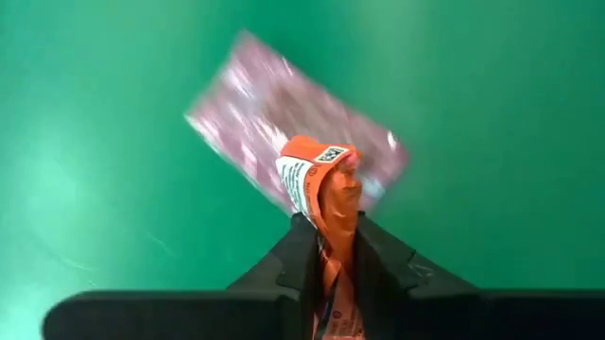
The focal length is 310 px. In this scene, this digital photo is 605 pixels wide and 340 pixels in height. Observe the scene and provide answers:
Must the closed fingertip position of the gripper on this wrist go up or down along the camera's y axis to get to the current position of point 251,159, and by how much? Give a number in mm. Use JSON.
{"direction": "up", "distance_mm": 26}

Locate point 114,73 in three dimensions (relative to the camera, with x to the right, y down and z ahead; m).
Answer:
(-0.118, -0.062, 0.187)

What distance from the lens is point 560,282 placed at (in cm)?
12.5

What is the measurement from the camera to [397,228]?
5.51 inches

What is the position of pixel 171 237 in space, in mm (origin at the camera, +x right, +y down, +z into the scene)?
(-70, 34, 160)

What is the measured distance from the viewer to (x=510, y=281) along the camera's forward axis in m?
0.128

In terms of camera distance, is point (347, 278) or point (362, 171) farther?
point (362, 171)

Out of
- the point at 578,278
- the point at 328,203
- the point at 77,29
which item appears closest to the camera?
the point at 328,203

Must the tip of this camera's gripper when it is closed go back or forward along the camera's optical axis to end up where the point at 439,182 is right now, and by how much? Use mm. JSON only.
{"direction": "forward", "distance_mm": 31}

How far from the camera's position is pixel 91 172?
17.7 cm

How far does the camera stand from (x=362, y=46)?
6.28 inches

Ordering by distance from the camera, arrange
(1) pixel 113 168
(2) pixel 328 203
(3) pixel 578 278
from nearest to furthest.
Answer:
(2) pixel 328 203
(3) pixel 578 278
(1) pixel 113 168

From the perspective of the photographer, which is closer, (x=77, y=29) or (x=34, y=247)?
(x=34, y=247)

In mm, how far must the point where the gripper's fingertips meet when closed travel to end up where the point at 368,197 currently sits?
41

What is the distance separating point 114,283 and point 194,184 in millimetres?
68

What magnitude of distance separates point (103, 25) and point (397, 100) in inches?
7.54

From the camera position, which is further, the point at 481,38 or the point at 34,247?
the point at 34,247

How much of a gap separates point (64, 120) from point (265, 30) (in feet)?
0.448

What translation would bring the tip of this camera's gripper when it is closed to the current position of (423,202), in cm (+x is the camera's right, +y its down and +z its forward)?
(4.4, -0.5, 3.0)

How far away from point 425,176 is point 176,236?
12.9cm

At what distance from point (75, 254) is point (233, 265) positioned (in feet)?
0.313

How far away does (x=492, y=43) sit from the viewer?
0.482 ft

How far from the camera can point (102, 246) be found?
167mm

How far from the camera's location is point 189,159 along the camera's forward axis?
0.167m

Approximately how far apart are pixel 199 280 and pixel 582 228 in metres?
0.174

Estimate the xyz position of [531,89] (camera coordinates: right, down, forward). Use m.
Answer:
(0.105, -0.039, 0.140)

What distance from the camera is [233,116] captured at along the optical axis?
0.540 feet
